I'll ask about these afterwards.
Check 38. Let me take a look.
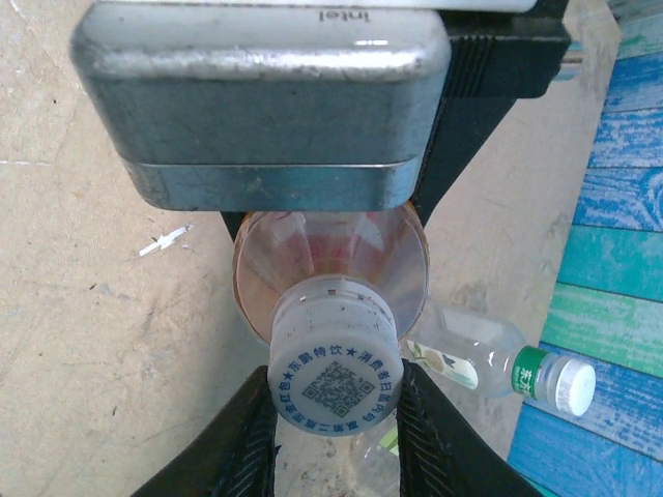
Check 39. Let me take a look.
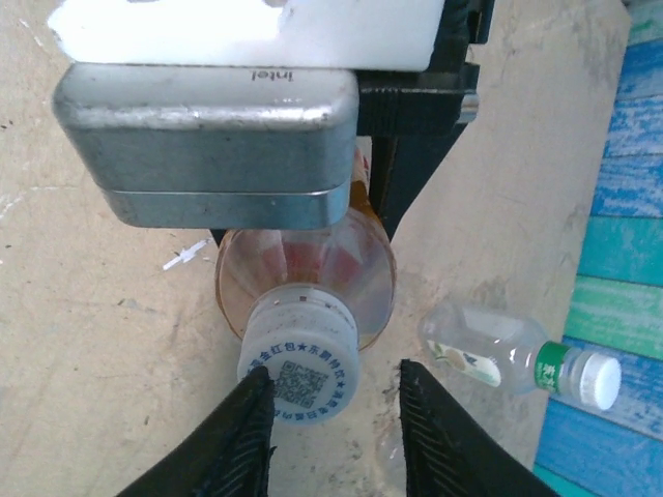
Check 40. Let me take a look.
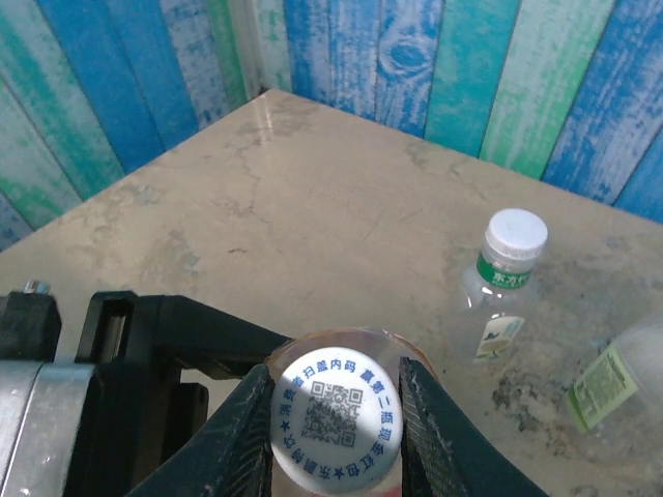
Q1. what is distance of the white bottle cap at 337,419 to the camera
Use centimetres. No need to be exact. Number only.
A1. 8

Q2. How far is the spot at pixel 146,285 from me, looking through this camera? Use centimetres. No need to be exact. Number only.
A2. 47

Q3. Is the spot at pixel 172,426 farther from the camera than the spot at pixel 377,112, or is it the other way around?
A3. spot at pixel 377,112

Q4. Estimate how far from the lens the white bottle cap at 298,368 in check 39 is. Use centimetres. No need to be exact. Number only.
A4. 10

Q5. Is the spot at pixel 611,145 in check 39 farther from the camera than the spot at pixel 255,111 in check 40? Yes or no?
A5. no

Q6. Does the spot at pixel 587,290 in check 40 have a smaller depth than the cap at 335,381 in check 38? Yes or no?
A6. no

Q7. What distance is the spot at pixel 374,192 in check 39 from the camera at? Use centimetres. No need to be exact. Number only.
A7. 14

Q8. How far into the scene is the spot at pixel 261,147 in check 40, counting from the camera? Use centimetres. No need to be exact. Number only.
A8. 65

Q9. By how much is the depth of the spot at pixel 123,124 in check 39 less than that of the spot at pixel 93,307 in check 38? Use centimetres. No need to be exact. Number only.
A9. 19

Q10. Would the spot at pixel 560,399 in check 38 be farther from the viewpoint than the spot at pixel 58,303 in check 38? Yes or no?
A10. yes

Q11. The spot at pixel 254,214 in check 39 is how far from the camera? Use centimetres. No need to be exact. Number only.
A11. 7

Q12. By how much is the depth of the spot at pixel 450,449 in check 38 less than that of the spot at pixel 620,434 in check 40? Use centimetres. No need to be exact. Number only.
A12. 28

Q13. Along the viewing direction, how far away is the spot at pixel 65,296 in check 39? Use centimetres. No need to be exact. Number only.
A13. 23

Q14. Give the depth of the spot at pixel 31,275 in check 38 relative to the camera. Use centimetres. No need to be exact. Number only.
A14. 22

